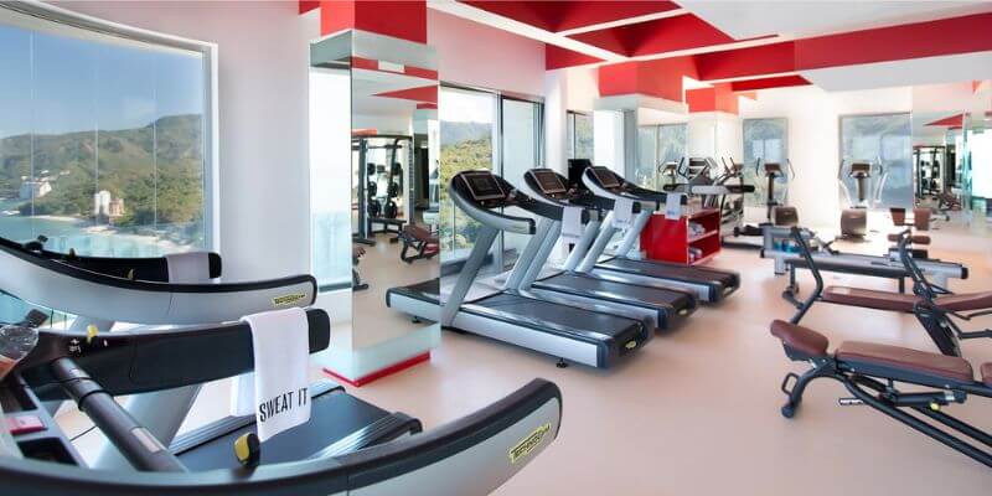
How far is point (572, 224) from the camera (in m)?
4.770
